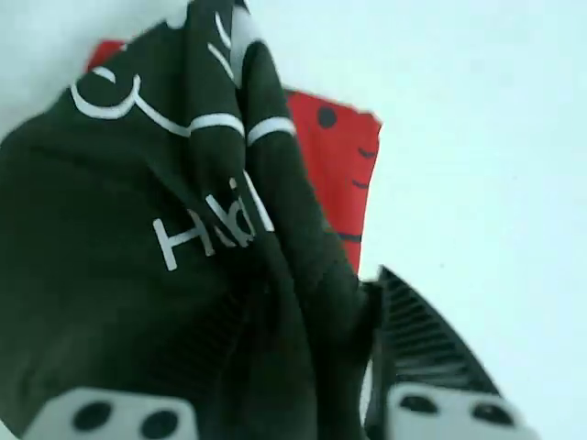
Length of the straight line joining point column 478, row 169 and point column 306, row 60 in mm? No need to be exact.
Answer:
112 millimetres
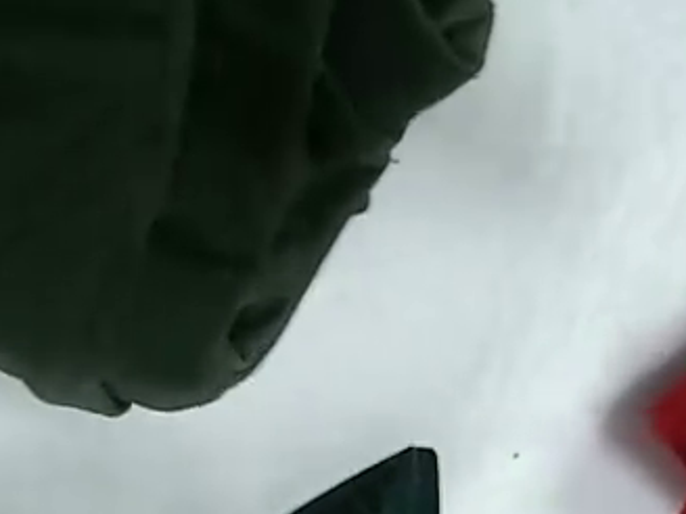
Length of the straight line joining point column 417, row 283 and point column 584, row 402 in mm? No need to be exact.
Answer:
40 millimetres
